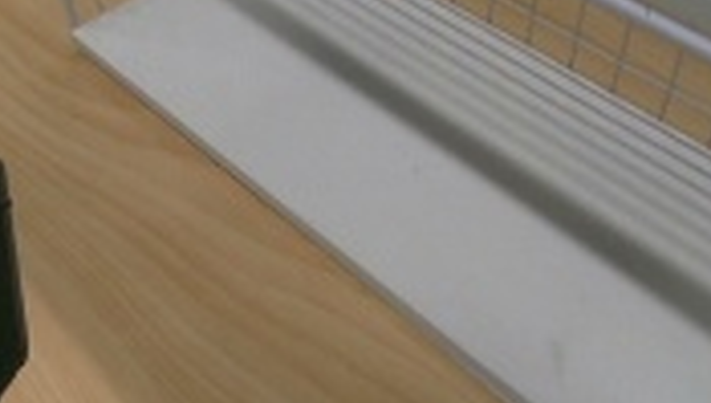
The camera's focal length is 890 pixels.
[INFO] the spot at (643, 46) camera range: 456 millimeters
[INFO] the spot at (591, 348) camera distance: 341 millimeters
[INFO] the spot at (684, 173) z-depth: 392 millimeters
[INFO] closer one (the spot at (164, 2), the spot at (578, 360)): the spot at (578, 360)
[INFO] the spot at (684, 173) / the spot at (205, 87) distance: 229 millimeters
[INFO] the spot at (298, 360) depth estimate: 351 millimeters
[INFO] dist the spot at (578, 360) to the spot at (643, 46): 195 millimeters
